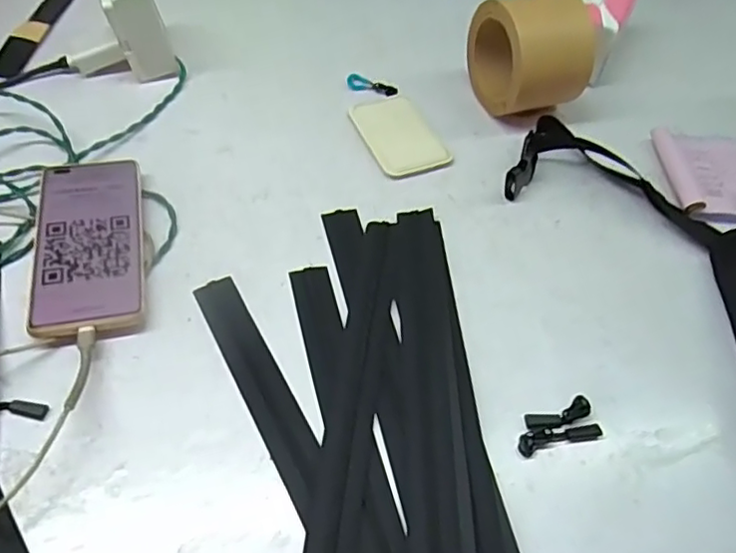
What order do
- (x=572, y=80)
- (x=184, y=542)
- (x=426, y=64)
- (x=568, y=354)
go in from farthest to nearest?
(x=426, y=64) > (x=572, y=80) > (x=568, y=354) > (x=184, y=542)

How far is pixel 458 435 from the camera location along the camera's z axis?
398 mm

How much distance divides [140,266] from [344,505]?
0.231 m

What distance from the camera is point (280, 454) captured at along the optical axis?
388 millimetres

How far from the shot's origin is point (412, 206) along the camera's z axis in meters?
0.523

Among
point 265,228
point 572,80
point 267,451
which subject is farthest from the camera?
point 572,80

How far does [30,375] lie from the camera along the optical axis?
0.411 meters

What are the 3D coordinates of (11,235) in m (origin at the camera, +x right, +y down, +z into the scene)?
(-0.281, -0.033, 0.481)

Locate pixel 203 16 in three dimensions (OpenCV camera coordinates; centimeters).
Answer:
(-17.4, -27.6, 64.9)

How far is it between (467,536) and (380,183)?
0.976 feet

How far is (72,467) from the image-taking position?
0.377 m

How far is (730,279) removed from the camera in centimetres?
48.0

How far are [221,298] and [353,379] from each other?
0.389ft

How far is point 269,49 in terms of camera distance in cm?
65.0

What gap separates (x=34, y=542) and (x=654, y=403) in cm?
40.3

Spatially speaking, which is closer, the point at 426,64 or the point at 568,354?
the point at 568,354

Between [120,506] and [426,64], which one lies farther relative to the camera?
[426,64]

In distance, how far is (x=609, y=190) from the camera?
54.6 cm

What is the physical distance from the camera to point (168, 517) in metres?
0.360

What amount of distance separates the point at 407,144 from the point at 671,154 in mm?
242

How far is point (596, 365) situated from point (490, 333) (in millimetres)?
79

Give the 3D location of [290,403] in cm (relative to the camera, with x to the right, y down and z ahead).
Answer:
(-5.2, 8.5, 40.9)

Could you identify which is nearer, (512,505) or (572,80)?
(512,505)
